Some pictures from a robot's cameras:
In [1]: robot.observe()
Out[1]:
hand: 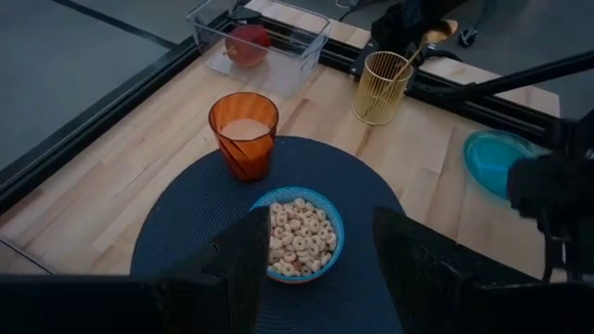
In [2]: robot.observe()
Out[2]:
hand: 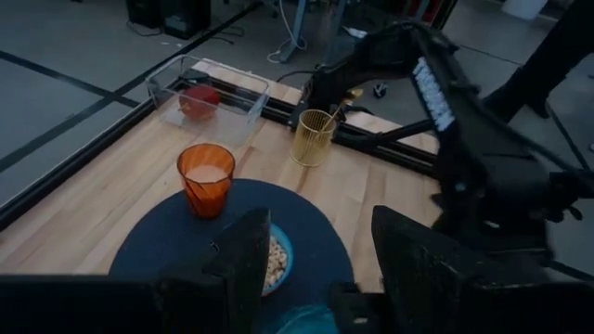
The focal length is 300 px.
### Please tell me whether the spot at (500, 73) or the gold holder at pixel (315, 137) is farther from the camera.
the spot at (500, 73)

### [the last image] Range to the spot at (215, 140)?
approximately 27.0 inches

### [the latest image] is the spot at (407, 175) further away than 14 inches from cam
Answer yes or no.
yes

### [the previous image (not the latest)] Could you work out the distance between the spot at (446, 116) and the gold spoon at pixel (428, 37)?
approximately 6.5 inches

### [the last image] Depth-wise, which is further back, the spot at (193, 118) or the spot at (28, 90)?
the spot at (28, 90)

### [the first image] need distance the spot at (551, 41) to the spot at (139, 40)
approximately 126.5 inches

